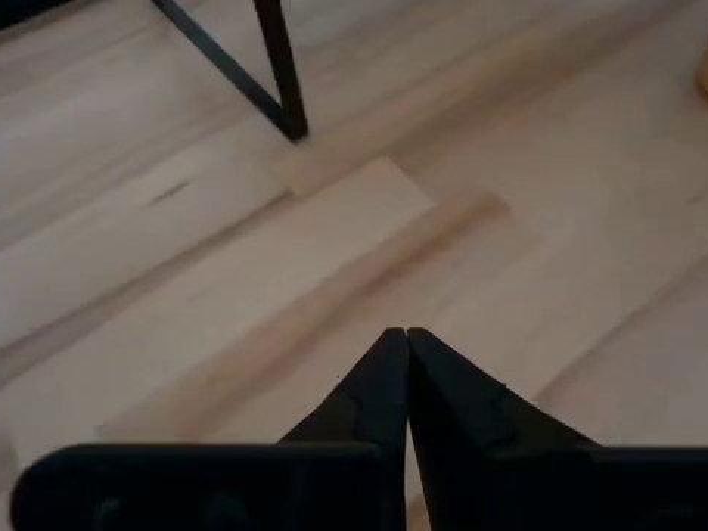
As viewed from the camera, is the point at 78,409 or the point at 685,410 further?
the point at 78,409

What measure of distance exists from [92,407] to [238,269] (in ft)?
0.271

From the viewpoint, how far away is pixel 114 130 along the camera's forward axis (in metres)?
0.275

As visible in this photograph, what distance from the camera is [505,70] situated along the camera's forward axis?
0.272 m

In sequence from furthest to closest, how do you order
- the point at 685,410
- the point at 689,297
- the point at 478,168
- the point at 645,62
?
the point at 645,62
the point at 478,168
the point at 689,297
the point at 685,410

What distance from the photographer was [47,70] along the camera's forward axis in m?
0.307

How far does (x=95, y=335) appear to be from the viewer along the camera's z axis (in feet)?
0.698

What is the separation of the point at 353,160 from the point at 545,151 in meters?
0.098

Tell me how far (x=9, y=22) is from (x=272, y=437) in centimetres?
34.6

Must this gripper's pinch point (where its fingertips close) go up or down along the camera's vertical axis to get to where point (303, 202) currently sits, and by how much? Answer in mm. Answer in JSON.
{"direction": "up", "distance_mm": 51}

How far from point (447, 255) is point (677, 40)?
0.660ft

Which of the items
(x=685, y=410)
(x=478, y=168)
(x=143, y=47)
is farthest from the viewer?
(x=143, y=47)

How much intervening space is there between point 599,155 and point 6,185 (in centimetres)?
31.3

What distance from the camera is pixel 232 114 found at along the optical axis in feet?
0.896

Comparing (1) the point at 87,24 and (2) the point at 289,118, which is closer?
(2) the point at 289,118

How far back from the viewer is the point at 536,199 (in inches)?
8.96

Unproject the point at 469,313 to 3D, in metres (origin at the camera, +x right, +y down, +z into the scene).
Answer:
(0.050, 0.021, 0.203)

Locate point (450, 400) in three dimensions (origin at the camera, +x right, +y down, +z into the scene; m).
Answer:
(0.014, 0.020, 0.070)

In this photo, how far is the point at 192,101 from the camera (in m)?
0.281

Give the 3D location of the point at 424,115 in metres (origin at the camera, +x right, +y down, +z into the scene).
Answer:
(0.038, -0.081, 0.260)

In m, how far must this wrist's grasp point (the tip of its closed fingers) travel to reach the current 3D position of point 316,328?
0.101

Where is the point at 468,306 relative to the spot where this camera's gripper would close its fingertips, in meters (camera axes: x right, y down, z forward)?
(0.036, -0.003, 0.095)

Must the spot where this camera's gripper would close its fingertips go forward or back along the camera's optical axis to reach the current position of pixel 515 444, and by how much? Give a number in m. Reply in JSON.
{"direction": "back", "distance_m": 0.052}

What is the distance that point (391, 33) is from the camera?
29.6 cm

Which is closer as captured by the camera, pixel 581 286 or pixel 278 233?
pixel 581 286

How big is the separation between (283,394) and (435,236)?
9.8 cm

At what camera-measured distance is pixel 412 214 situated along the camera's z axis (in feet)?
0.753
